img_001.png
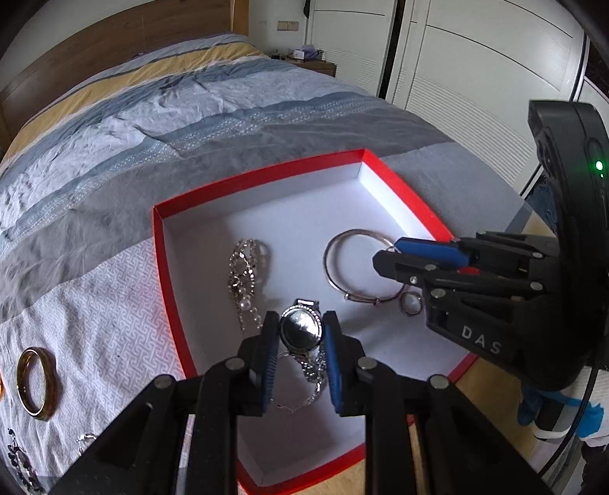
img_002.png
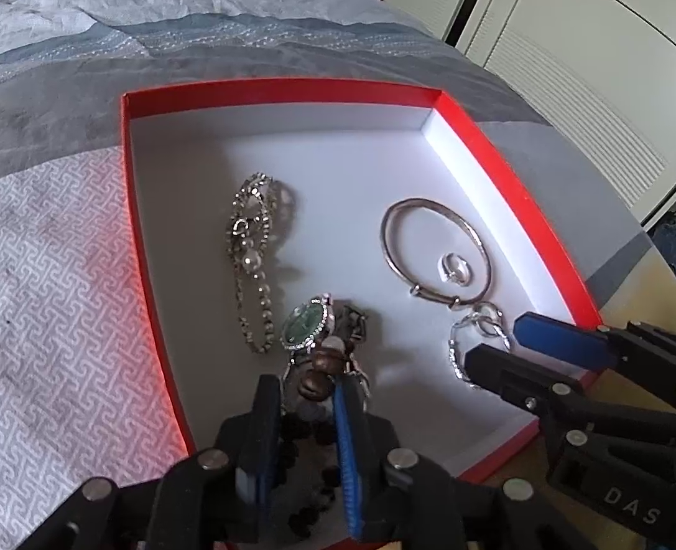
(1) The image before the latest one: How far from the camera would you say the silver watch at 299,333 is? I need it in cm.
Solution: Roughly 10.6 cm.
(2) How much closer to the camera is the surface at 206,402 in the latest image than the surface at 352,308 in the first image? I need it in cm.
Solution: 4.4 cm.
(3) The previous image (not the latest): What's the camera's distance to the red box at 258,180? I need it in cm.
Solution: Roughly 19.2 cm.
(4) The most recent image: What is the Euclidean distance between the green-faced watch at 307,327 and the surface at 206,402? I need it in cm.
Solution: Roughly 4.7 cm.
